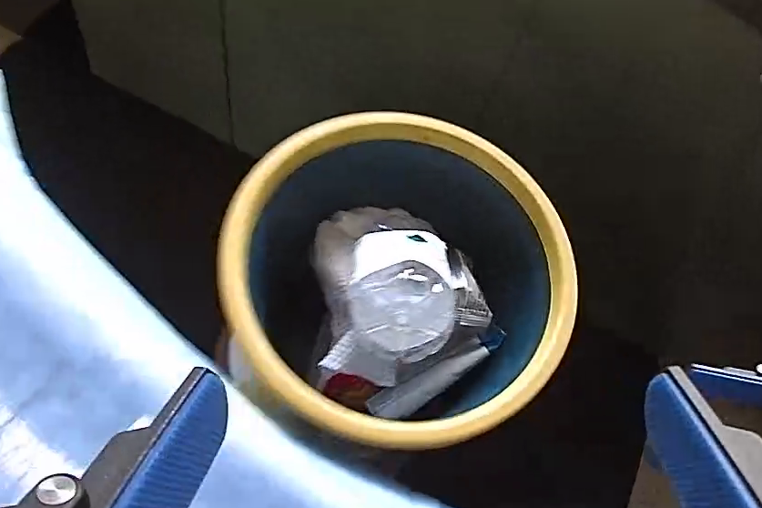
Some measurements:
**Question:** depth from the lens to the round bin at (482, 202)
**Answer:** Estimated at 43.6 cm.

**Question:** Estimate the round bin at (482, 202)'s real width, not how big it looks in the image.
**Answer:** About 23.1 cm across.

